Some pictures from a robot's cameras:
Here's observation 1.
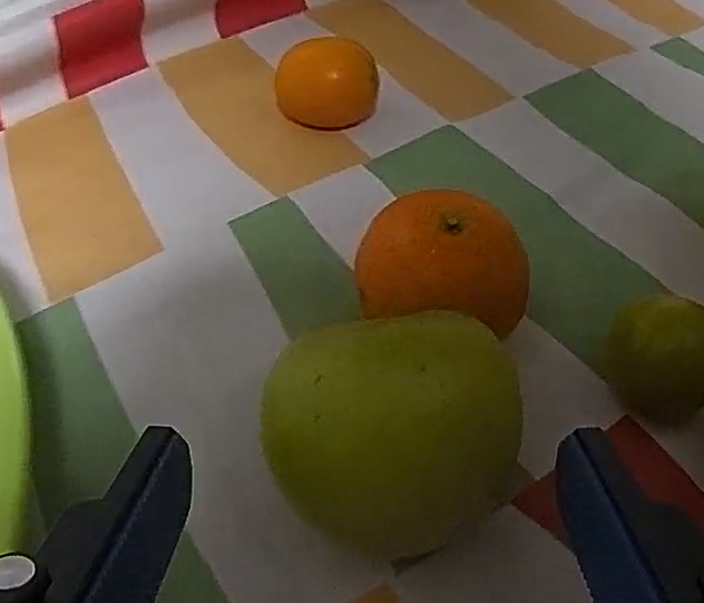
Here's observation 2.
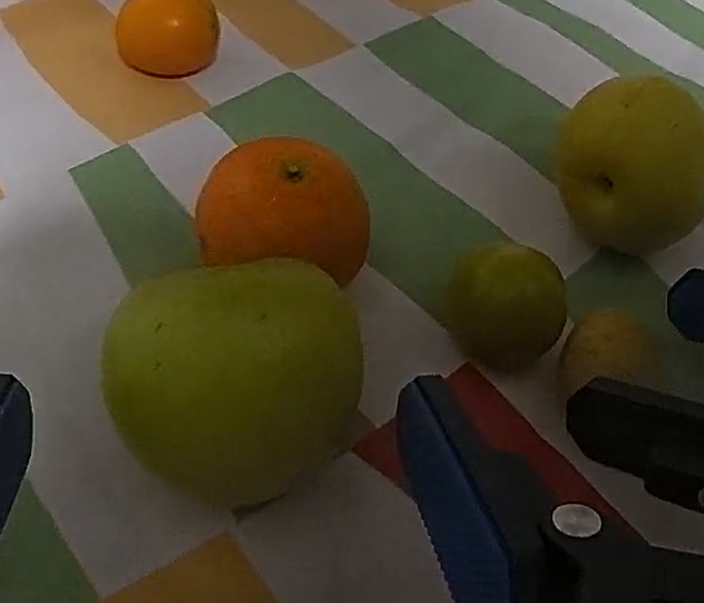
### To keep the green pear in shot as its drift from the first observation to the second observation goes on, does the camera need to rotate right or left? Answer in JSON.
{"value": "left"}

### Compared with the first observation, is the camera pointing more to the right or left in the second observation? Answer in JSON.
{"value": "right"}

